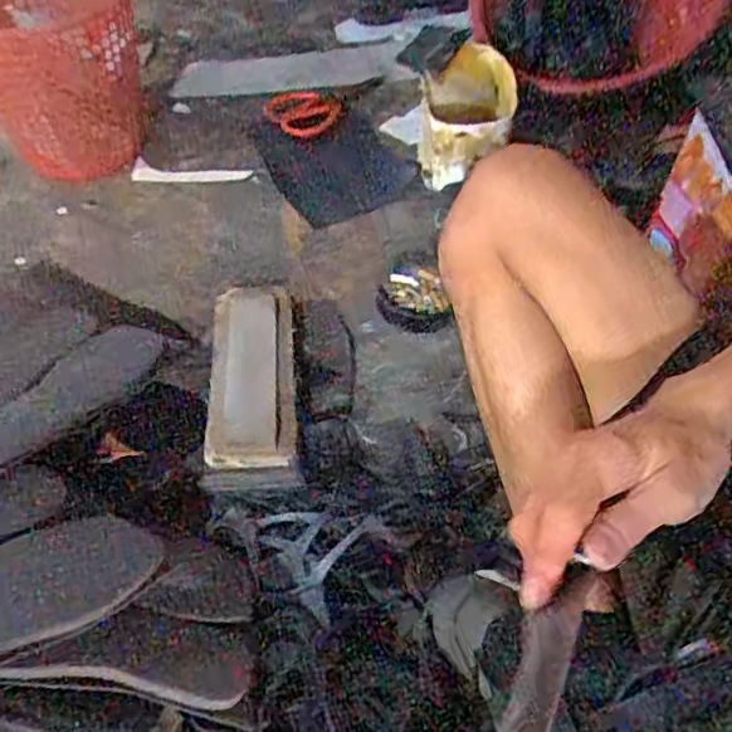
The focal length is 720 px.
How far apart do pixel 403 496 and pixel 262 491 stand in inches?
5.28

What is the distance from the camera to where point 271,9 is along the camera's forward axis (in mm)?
967

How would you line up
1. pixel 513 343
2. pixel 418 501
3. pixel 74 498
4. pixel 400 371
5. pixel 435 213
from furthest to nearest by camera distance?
pixel 435 213 > pixel 400 371 > pixel 418 501 > pixel 74 498 > pixel 513 343

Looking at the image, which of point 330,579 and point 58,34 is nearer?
point 330,579

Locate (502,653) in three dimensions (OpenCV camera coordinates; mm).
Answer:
(108, 227, 572)

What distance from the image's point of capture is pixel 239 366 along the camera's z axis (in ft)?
2.48

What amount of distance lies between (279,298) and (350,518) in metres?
0.28

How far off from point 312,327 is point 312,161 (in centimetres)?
27.8

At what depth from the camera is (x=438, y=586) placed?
62.1cm

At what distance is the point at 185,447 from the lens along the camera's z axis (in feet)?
2.28

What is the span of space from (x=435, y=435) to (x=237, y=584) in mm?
256

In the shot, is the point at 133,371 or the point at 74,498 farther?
the point at 133,371

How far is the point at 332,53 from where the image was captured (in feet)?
3.73

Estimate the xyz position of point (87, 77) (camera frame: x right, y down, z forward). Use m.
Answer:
(-0.356, -0.369, 0.926)

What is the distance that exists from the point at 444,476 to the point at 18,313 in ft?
1.58

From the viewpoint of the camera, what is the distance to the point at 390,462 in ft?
2.40

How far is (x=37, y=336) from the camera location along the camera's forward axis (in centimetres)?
75.6

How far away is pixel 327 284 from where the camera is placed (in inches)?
33.84

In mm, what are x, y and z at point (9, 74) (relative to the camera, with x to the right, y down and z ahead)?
(-449, -367, 912)

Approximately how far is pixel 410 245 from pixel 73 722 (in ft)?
2.00

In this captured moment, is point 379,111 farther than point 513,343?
Yes

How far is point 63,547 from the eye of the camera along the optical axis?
0.60m

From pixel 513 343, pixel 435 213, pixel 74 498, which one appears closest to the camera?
pixel 513 343
